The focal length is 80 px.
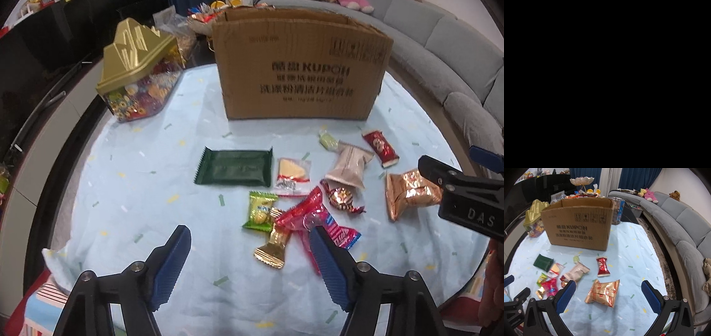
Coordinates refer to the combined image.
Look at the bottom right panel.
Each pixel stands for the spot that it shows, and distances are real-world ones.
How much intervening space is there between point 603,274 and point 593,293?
0.070 metres

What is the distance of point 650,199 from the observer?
1.470 m

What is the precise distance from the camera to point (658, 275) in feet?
0.774

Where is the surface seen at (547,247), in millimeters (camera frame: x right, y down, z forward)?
(-250, -37, 255)

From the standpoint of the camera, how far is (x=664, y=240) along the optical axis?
797 millimetres

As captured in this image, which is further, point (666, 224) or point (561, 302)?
point (666, 224)

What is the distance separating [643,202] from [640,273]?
1.757 metres

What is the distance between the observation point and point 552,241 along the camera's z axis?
25.0 centimetres

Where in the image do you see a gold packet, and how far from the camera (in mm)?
(603, 293), 151 mm

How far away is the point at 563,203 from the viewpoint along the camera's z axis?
0.829 feet

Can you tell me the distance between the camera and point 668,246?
72.1 centimetres

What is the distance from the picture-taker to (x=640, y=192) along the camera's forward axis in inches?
65.28

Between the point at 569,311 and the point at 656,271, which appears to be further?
the point at 656,271

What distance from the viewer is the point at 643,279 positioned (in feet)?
0.739

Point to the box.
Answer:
(579, 224)

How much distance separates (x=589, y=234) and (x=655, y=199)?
2294 mm

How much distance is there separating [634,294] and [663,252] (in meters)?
1.036

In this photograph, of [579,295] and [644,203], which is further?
[644,203]

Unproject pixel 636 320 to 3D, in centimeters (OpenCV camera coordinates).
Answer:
(7.2, 16.5, 14.7)
